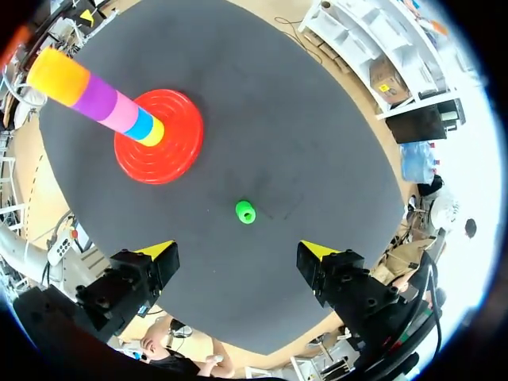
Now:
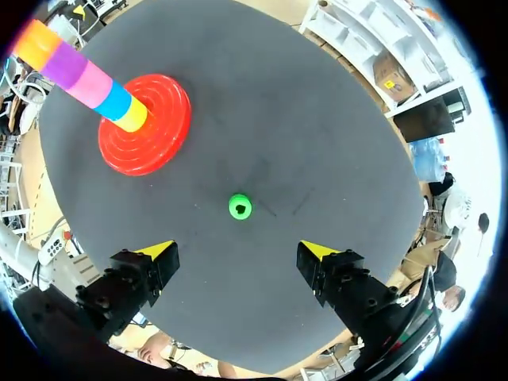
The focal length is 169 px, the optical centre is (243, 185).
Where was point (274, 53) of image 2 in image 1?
[277, 71]
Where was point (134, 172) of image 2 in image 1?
[151, 182]
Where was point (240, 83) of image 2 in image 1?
[246, 102]
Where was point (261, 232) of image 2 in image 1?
[261, 231]
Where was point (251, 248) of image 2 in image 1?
[253, 244]
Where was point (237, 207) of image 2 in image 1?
[245, 214]
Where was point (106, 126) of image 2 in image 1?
[123, 139]
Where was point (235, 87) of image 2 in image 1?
[241, 106]
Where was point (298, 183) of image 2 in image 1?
[292, 192]
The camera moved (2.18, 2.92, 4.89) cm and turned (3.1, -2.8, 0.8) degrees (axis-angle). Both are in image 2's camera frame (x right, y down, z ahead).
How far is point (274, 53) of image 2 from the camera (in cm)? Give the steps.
Same point in image 1: (277, 71)
Lens distortion: too large to triangulate
Depth ≈ 23.8 cm
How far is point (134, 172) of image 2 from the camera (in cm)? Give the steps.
Same point in image 1: (151, 182)
Lens distortion: too large to triangulate
Depth ≈ 20.7 cm
